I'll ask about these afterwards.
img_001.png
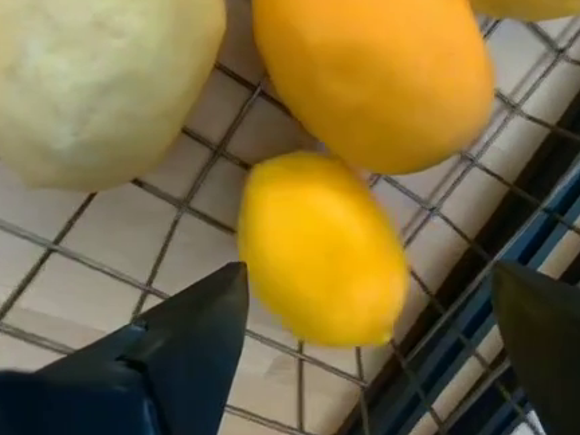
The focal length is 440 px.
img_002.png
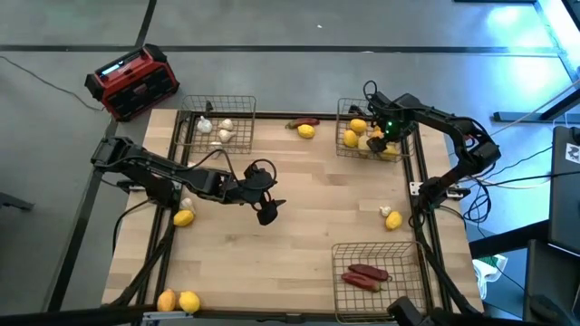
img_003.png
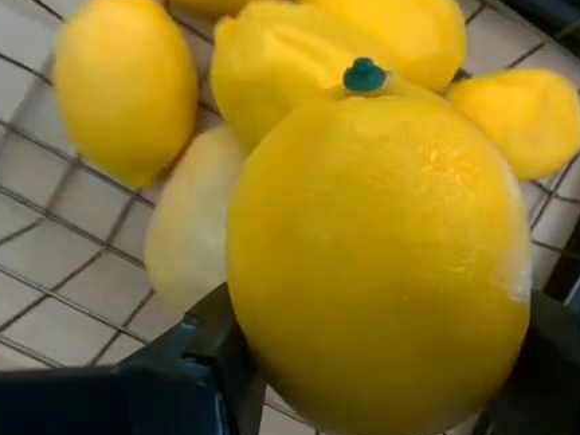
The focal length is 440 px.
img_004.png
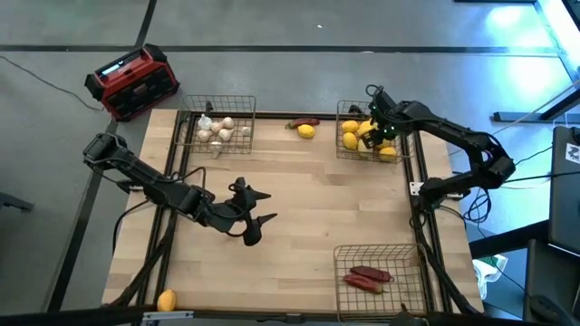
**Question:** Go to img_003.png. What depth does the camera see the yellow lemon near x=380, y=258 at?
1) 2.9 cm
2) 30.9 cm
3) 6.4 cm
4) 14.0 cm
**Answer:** 3)

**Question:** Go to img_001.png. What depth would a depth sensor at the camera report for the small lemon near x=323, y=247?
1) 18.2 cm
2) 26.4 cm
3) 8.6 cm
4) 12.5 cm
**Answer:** 4)

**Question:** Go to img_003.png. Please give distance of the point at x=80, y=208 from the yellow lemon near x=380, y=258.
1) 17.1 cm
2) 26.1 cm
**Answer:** 1)

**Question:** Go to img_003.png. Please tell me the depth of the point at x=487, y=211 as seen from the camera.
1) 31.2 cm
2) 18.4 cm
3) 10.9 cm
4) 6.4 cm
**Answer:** 4)

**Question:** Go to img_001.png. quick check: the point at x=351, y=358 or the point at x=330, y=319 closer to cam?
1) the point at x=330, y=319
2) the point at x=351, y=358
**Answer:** 1)

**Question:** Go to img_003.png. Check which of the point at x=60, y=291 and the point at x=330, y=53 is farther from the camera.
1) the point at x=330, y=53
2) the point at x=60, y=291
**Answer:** 2)

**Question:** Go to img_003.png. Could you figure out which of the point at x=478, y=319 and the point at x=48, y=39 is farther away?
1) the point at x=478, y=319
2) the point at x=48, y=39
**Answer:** 2)

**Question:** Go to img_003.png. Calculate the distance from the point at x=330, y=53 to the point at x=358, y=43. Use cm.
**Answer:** 1.3 cm

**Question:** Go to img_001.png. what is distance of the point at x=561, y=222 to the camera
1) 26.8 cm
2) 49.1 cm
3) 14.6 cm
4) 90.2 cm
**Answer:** 3)

